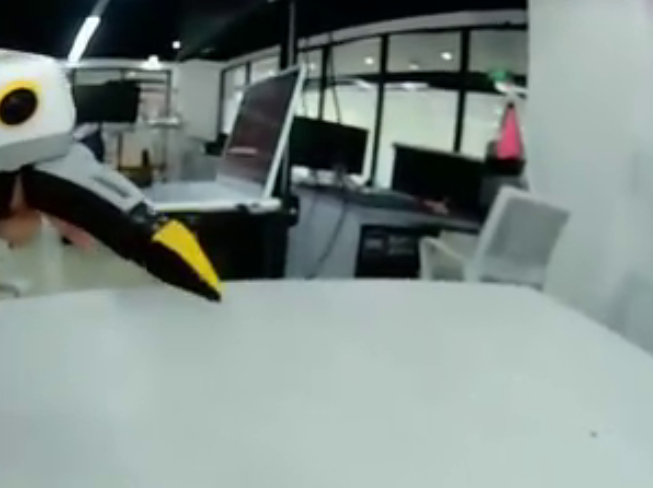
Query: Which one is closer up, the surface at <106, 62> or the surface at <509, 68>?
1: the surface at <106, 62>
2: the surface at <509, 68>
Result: 2
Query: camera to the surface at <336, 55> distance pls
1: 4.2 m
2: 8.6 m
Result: 1
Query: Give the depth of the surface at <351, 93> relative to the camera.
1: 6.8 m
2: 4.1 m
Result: 2
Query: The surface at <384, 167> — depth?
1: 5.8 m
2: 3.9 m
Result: 2
